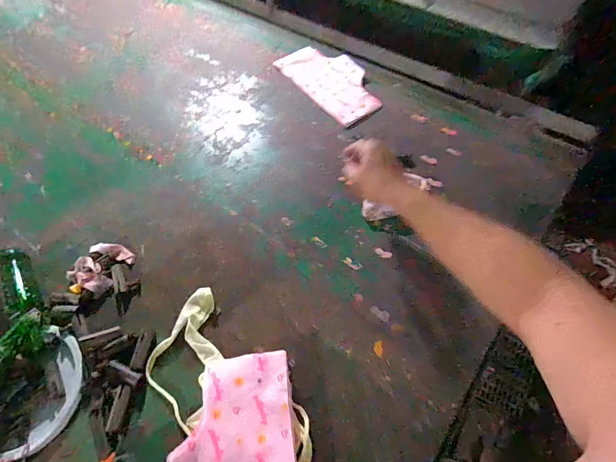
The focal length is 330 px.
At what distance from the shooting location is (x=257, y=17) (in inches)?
40.86

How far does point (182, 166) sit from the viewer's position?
751 millimetres

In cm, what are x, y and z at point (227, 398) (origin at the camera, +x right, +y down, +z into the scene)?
(-12.0, 24.8, 49.3)

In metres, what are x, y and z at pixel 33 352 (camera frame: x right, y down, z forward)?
(-0.452, 0.201, 0.551)

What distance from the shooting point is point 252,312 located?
59.5 centimetres

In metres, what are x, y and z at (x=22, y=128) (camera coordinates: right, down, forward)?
(-0.720, -0.259, 0.840)

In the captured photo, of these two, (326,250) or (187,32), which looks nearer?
(326,250)

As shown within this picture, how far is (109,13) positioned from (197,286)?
103.7 cm

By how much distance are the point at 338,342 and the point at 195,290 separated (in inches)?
10.83

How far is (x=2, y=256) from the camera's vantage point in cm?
61.1

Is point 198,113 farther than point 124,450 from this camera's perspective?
Yes

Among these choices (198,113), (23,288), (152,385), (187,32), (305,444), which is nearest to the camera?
(305,444)

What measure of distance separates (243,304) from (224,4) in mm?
984

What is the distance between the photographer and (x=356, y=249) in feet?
2.090

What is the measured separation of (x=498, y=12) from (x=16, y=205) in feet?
4.952

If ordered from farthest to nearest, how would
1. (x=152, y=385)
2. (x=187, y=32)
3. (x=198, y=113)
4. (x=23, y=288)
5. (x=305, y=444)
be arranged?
1. (x=187, y=32)
2. (x=198, y=113)
3. (x=23, y=288)
4. (x=152, y=385)
5. (x=305, y=444)

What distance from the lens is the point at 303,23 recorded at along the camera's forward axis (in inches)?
40.38

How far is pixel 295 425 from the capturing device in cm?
49.3

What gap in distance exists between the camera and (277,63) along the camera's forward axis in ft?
2.987

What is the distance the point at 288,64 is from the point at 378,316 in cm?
70.5

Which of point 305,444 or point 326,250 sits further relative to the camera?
point 326,250

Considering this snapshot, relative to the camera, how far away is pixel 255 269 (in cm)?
63.3

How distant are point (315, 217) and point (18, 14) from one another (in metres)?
1.254
